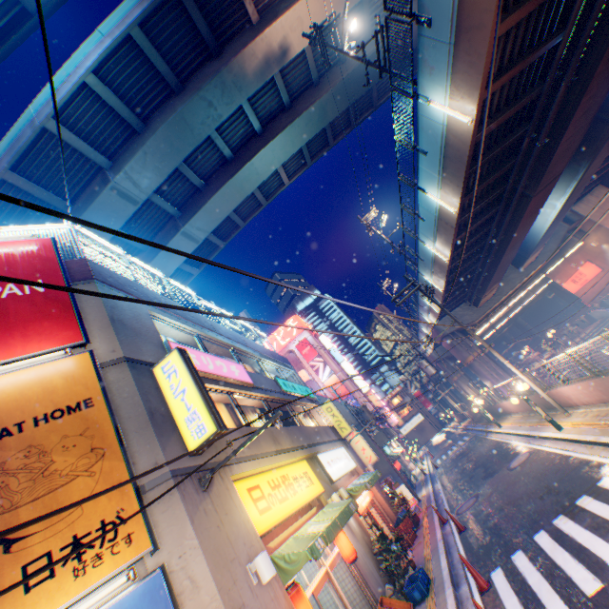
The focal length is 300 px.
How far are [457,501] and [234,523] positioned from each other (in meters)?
14.2

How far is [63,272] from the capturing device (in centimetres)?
838

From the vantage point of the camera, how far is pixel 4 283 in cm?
760

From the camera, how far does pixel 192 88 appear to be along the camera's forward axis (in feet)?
57.2

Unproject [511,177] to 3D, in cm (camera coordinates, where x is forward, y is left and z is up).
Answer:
(1473, -1001, 615)

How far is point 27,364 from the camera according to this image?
646cm

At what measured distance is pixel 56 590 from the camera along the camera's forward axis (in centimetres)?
434

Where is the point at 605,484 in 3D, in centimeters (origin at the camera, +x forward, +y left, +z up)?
(782, -773, -463)

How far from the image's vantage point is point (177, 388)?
7457mm

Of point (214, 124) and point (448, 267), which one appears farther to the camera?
point (448, 267)

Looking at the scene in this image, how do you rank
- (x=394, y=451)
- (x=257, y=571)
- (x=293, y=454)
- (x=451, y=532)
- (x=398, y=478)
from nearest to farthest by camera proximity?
1. (x=257, y=571)
2. (x=293, y=454)
3. (x=451, y=532)
4. (x=398, y=478)
5. (x=394, y=451)

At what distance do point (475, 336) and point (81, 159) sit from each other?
2385 centimetres

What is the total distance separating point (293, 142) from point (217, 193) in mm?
6928

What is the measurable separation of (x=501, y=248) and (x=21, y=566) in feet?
79.1

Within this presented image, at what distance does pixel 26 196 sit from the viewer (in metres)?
17.2

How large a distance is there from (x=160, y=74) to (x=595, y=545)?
2503 cm

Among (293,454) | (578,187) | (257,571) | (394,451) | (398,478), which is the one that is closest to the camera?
(257,571)

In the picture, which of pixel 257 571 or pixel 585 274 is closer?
pixel 257 571

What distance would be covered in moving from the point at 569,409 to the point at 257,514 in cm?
1496

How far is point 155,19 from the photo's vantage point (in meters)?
15.3

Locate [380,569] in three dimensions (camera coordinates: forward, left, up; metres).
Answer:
(11.02, -2.74, -9.59)

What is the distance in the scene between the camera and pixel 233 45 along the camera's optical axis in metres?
17.5
